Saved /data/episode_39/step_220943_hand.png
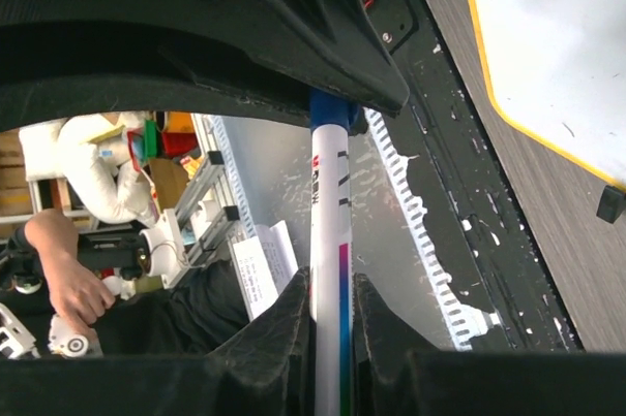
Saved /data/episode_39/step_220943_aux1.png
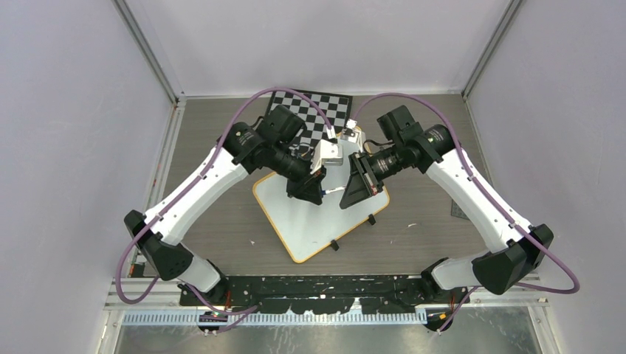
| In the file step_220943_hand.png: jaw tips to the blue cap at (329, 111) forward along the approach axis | 0.022 m |
